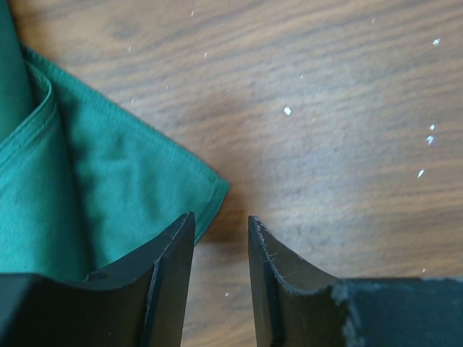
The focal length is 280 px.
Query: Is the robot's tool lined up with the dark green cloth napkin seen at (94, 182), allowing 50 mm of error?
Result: No.
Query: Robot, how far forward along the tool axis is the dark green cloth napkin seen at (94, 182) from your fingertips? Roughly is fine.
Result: About 2 cm, forward only.
